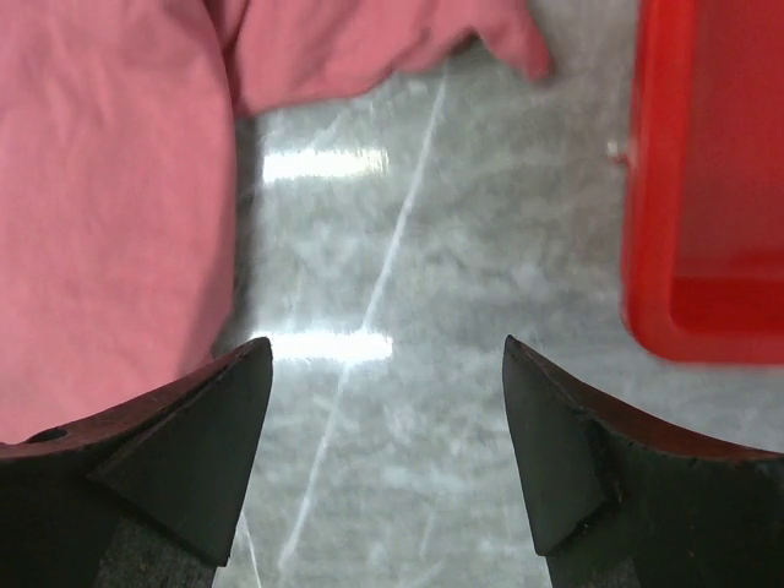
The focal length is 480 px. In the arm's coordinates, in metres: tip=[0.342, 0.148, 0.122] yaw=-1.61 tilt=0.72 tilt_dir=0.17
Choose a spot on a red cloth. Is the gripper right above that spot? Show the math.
Red cloth: pixel (120, 101)
Where the gripper would land: (431, 290)
Gap right in the image: about -0.163 m
Gap up in the image: about 0.099 m
Image right, in the arm's axes = (cos(yaw), sin(yaw)) = (cos(-1.61), sin(-1.61)) = (-0.039, -0.999)
Image up, in the arm's axes = (-sin(yaw), cos(yaw)) = (0.999, -0.039)
Move = gap right * image right + gap up * image up = -0.163 * (-0.039, -0.999) + 0.099 * (0.999, -0.039) = (0.105, 0.159) m
Goal = tip + move = (0.342, 0.148) + (0.105, 0.159) = (0.447, 0.307) m
Length of the move = sqrt(0.105^2 + 0.159^2) = 0.191 m
Lined up (within 0.02 m)? 0.191 >= 0.02, so no
